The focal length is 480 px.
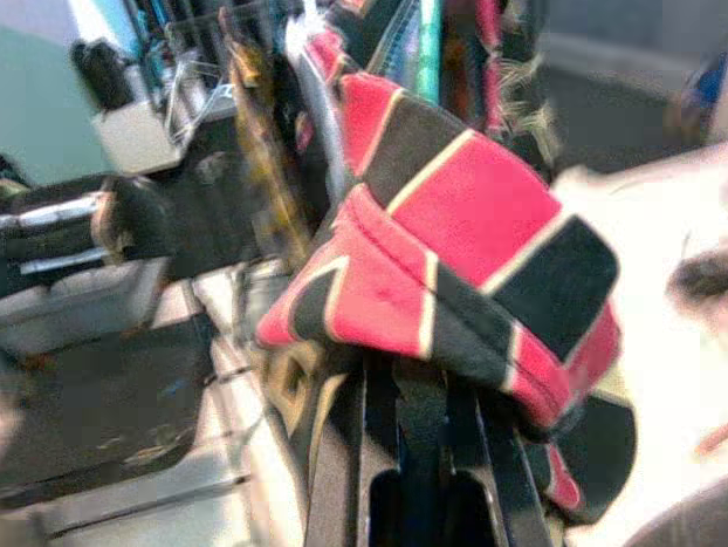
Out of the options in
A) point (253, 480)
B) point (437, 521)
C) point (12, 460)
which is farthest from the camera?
point (253, 480)

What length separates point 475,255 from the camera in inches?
2.84

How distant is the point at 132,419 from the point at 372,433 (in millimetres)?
837

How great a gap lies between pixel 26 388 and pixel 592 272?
107.0 centimetres

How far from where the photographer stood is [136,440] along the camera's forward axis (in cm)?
74.6

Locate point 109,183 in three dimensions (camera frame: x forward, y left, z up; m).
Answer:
(0.896, 0.484, 0.172)

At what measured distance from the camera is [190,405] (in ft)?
2.652

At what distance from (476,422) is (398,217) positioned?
0.035m

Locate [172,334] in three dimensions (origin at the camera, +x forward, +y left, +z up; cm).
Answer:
(95.4, 38.7, -12.3)

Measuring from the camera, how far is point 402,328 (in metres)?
0.072

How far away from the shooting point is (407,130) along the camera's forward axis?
0.251 ft

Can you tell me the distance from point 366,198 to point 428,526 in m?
0.054

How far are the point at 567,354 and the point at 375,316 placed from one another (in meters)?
0.031

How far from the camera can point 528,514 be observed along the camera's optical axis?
61 millimetres

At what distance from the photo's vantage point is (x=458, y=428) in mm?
70

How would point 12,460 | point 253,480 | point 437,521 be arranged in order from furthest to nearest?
point 253,480 > point 12,460 > point 437,521

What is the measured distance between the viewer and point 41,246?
83.0cm

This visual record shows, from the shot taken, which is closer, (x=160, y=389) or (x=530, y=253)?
(x=530, y=253)

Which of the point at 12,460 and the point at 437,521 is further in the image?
the point at 12,460

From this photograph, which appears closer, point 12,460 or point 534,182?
point 534,182

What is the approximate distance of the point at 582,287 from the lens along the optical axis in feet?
0.246

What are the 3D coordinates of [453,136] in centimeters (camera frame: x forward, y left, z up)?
(7.5, -1.4, 2.2)
